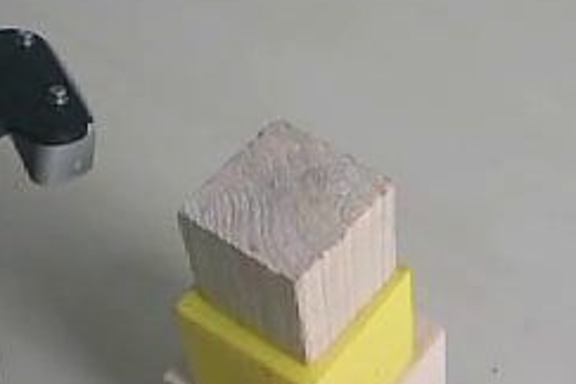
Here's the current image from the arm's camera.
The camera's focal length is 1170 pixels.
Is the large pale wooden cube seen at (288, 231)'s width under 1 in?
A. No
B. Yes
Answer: A. No
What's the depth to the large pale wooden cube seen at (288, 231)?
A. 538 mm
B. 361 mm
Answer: B. 361 mm
